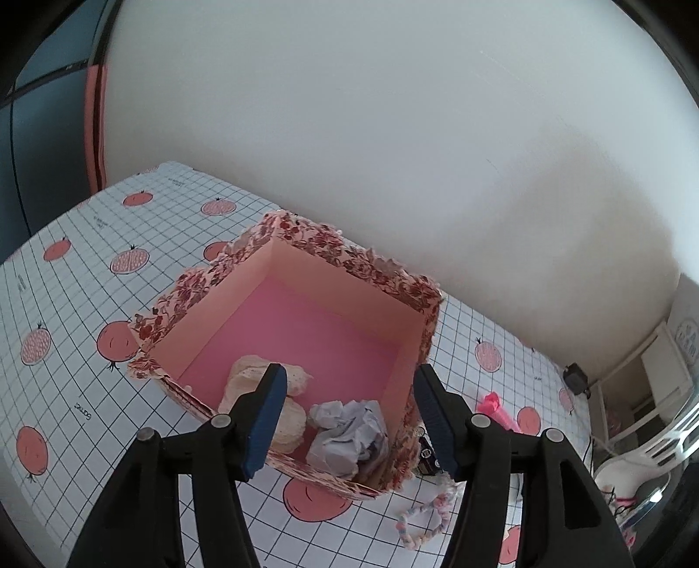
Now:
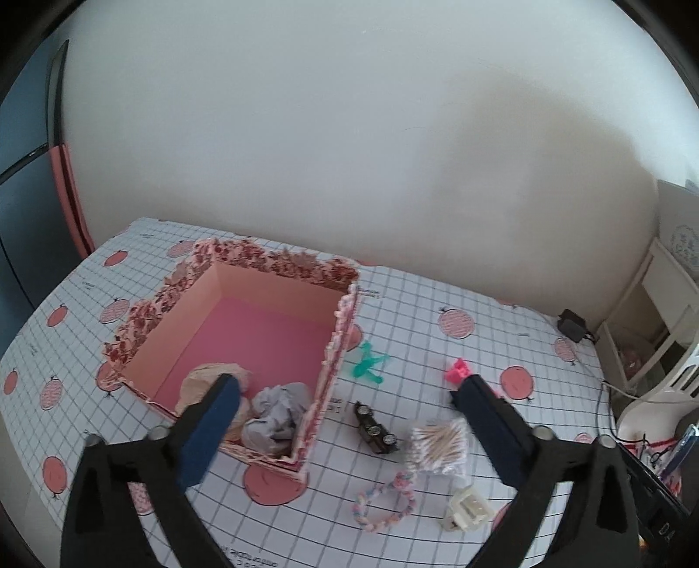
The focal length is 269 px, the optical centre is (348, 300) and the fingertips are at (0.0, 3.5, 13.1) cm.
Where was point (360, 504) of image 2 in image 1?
[405, 522]
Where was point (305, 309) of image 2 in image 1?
[367, 315]
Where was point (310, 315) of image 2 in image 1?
[372, 324]
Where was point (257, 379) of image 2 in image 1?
[312, 386]
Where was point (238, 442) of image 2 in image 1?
[295, 457]
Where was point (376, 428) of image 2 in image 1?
[428, 451]
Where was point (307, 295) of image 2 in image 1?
[374, 302]
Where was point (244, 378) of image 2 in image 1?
[304, 384]
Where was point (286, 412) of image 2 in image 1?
[374, 436]
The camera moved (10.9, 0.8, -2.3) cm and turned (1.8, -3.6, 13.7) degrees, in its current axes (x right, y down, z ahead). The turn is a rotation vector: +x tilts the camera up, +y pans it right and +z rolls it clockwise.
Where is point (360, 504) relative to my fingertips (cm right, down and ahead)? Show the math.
Same point in image 1: (405, 522)
Lens distortion: too large to triangulate
Depth by eye ≈ 21.1 cm
Right of the camera ≈ 1.2 cm
Down from the camera ≈ 20.3 cm
Offset = (right, down, depth) - fingertips = (1.2, 20.3, 21.1) - (0.0, 3.5, 13.1) = (1.2, 16.8, 8.0) cm
Is that point where the fingertips would close? no
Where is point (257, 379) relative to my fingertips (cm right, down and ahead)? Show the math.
Same point in image 1: (312, 386)
Lens distortion: small
Without the rotation = (312, 386) rotated by (-1.8, 3.6, -13.7) degrees = (351, 399)
Shift in x = 351 - 257 = 94 px
Pixels from centre = 351 - 348 = 3 px
Depth = (focal length × move right - pixels from centre × move ahead) / shift = (269 × 10.9 - 3 × (-2.3)) / 94 = (2932.1 - (-6.9)) / 94 = 2939 / 94 = 31.3 cm
Right of the camera ≈ -11.3 cm
Down from the camera ≈ 10.0 cm
Offset = (right, down, depth) - fingertips = (-11.3, 10.0, 31.3) - (0.0, 3.5, 13.1) = (-11.3, 6.5, 18.2) cm
Is that point where the fingertips would close? no
